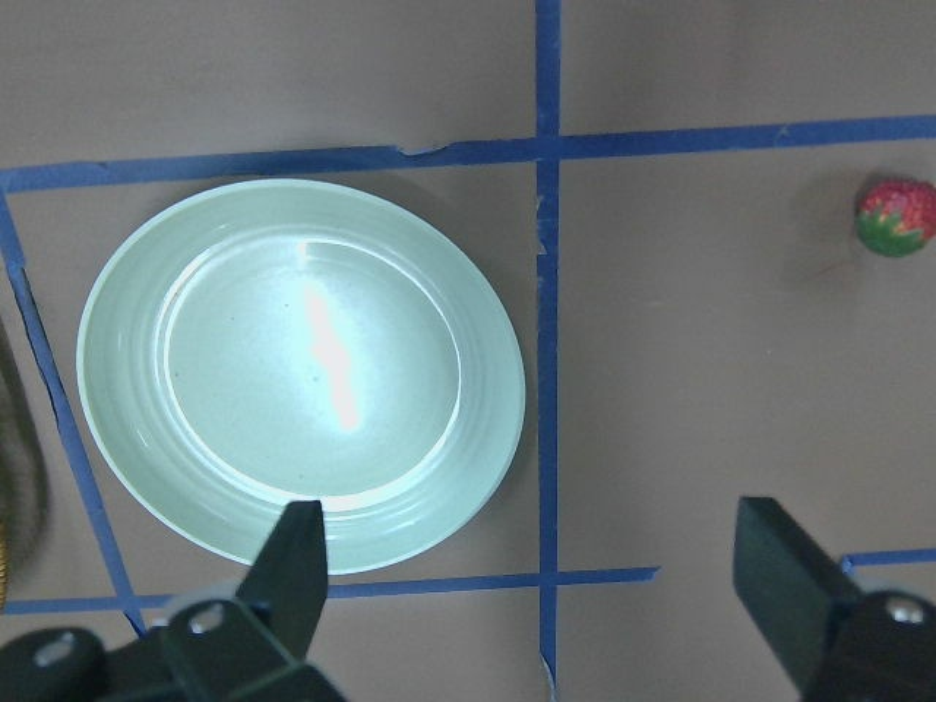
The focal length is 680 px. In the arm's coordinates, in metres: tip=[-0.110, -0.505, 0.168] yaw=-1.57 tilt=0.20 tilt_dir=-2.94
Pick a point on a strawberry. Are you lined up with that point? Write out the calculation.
Strawberry: at (898, 208)
Going straight down, the gripper lands at: (499, 308)
Offset right in the image ≈ 0.163 m
Offset up in the image ≈ 0.040 m
Image right, in the arm's axes = (cos(yaw), sin(yaw)) = (cos(-1.57), sin(-1.57)) = (0.001, -1.000)
Image up, in the arm's axes = (-sin(yaw), cos(yaw)) = (1.000, 0.001)
Move = offset right × image right + offset up × image up = 0.163 × (0.001, -1.000) + 0.040 × (1.000, 0.001) = (0.040, -0.163) m
Target = tip + move = (-0.110, -0.505) + (0.040, -0.163) = (-0.070, -0.668) m
Distance to move = √(0.040² + (-0.163)²) = 0.168 m
Lined up (within 0.02 m)? 0.168 ≥ 0.02, so no
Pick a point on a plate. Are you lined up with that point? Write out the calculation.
Plate: at (290, 342)
Going straight down, the gripper lands at: (499, 308)
Offset right in the image ≈ -0.096 m
Offset up in the image ≈ -0.021 m
Image right, in the arm's axes = (cos(yaw), sin(yaw)) = (cos(-1.57), sin(-1.57)) = (0.001, -1.000)
Image up, in the arm's axes = (-sin(yaw), cos(yaw)) = (1.000, 0.001)
Move = offset right × image right + offset up × image up = -0.096 × (0.001, -1.000) + (-0.021) × (1.000, 0.001) = (-0.021, 0.096) m
Target = tip + move = (-0.110, -0.505) + (-0.021, 0.096) = (-0.131, -0.409) m
Distance to move = √((-0.021)² + 0.096²) = 0.098 m
Lined up (within 0.02 m)? 0.098 ≥ 0.02, so no
